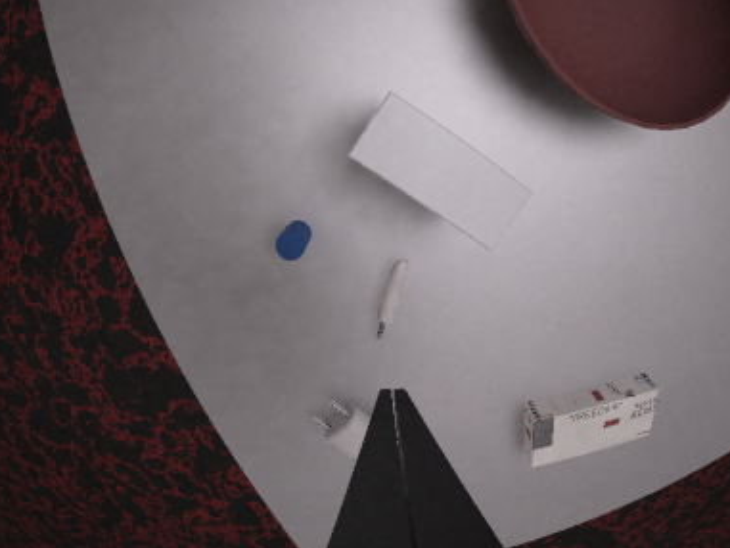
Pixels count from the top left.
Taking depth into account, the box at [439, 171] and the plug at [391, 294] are 11.6 centimetres apart.
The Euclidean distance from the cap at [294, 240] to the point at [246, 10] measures 14.3 centimetres.
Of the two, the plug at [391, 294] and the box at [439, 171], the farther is the plug.
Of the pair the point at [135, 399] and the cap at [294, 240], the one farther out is the point at [135, 399].
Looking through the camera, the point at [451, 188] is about 17.5 centimetres away.
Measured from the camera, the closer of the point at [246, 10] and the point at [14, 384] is the point at [246, 10].
